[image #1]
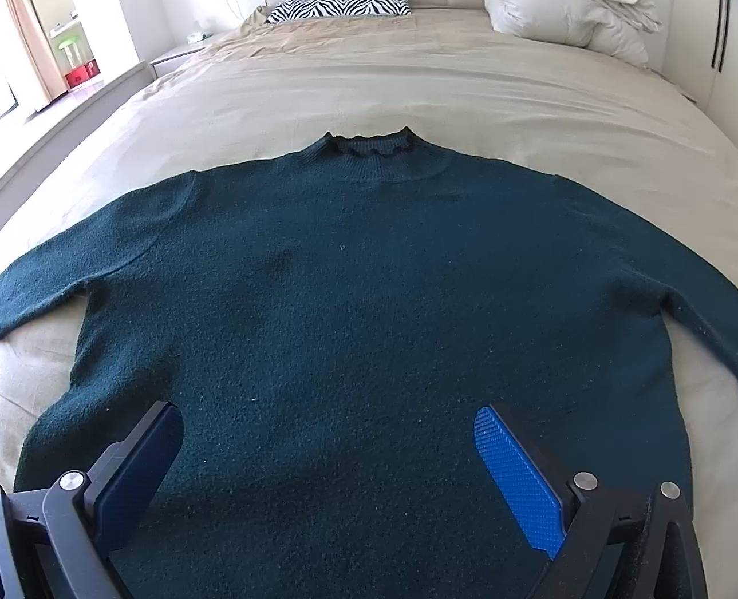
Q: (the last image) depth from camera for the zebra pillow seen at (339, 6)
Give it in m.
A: 1.129
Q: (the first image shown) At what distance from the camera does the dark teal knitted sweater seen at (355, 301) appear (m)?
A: 0.254
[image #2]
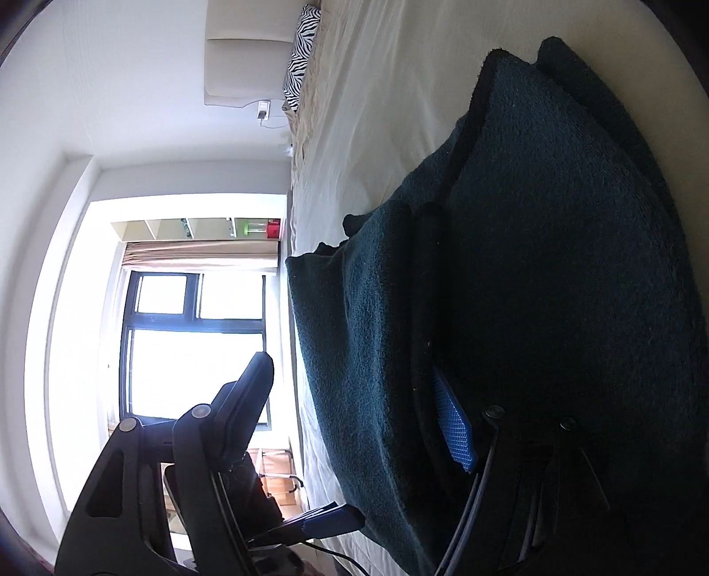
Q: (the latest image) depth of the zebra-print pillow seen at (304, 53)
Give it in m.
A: 0.950
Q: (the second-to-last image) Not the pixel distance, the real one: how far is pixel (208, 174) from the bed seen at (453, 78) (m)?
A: 0.472
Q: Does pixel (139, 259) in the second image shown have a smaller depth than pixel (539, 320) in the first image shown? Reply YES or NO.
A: NO
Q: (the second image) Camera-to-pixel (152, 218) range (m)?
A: 2.104
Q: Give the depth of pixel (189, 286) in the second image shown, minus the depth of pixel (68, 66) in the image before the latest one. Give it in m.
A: 1.443
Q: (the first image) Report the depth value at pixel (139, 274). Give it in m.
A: 0.279
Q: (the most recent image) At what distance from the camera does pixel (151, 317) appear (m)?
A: 2.513
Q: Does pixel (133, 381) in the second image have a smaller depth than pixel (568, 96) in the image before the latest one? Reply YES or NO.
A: NO
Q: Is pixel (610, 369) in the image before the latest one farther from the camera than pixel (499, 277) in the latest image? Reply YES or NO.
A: YES
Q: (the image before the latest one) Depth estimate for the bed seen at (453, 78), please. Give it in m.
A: 0.551
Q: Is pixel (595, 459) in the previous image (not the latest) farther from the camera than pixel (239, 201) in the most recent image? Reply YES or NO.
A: NO
